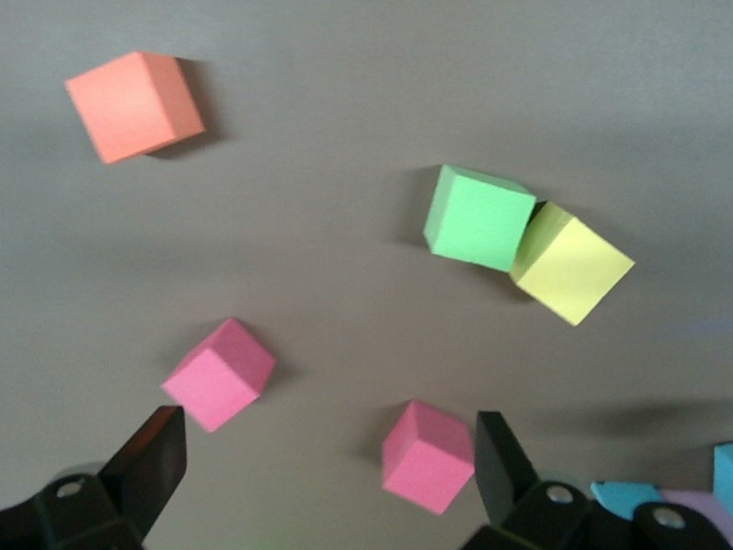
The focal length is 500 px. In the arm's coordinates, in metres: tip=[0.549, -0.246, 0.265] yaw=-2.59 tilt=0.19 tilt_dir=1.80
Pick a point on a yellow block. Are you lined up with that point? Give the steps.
Yellow block: at (566, 266)
Spot straight below the gripper: (368, 237)
Gap right in the image ≈ 0.148 m
Gap up in the image ≈ -0.006 m
Image right, in the arm's axes = (cos(yaw), sin(yaw)) = (cos(-2.59), sin(-2.59)) = (-0.852, -0.524)
Image up, in the arm's axes = (-sin(yaw), cos(yaw)) = (0.524, -0.852)
Move = gap right × image right + gap up × image up = 0.148 × (-0.852, -0.524) + (-0.006) × (0.524, -0.852) = (-0.129, -0.072) m
Target = tip + move = (0.549, -0.246) + (-0.129, -0.072) = (0.420, -0.318) m
Distance to move = √((-0.129)² + (-0.072)²) = 0.148 m
Lined up (within 0.02 m)? 0.148 ≥ 0.02, so no
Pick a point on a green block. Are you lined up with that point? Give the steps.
Green block: at (481, 211)
Spot straight below the gripper: (368, 237)
Gap right in the image ≈ 0.083 m
Gap up in the image ≈ 0.034 m
Image right, in the arm's axes = (cos(yaw), sin(yaw)) = (cos(-2.59), sin(-2.59)) = (-0.852, -0.524)
Image up, in the arm's axes = (-sin(yaw), cos(yaw)) = (0.524, -0.852)
Move = gap right × image right + gap up × image up = 0.083 × (-0.852, -0.524) + 0.034 × (0.524, -0.852) = (-0.053, -0.072) m
Target = tip + move = (0.549, -0.246) + (-0.053, -0.072) = (0.496, -0.318) m
Distance to move = √((-0.053)² + (-0.072)²) = 0.089 m
Lined up (within 0.02 m)? 0.089 ≥ 0.02, so no
